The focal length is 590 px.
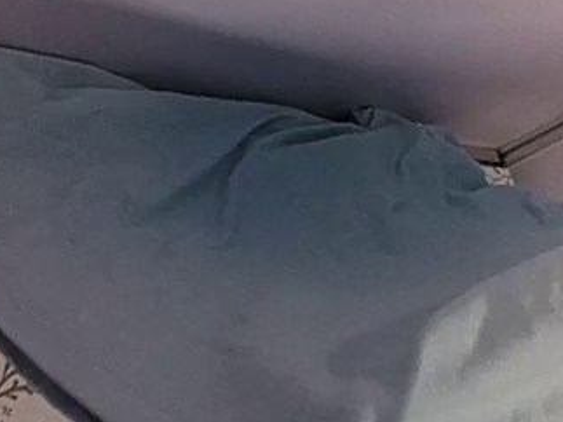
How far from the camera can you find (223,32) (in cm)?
38.1

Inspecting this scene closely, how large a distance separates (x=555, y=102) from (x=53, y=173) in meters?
0.670

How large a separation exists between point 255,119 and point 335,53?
0.087m

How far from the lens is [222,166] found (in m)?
0.380

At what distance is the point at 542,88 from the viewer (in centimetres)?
66.4

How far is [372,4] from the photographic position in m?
0.395

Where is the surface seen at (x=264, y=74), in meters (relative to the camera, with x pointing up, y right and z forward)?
(0.105, -0.014, 0.452)

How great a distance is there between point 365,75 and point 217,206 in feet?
0.725

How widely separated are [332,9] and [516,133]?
0.533m

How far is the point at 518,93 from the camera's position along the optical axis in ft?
2.154

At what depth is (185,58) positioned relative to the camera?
401mm

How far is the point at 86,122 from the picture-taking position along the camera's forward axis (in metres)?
0.334

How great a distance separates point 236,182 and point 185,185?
0.134 feet

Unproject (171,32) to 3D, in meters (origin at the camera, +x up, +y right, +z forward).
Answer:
(0.113, -0.073, 0.367)

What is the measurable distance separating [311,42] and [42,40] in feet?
0.634

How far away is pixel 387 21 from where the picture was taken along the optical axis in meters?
0.424

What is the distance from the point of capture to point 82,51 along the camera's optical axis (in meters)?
0.356

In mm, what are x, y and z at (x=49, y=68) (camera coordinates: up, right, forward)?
(83, -144, 341)
